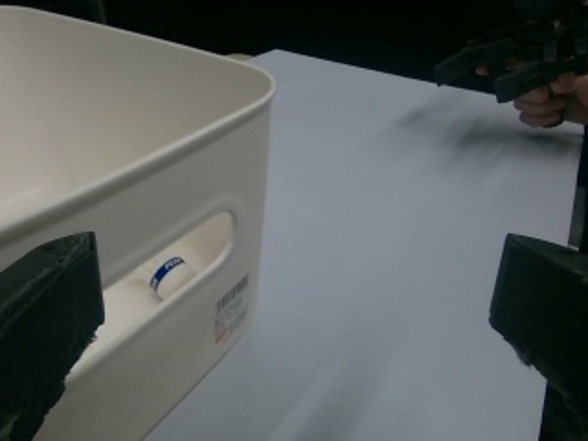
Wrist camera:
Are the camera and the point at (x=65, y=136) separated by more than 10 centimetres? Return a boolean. True
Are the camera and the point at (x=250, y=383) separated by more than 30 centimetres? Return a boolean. False
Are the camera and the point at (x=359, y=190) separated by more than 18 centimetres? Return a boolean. True
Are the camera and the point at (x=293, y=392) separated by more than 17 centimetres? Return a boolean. True
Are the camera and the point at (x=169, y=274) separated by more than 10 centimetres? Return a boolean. True
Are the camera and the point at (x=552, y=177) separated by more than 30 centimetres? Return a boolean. True
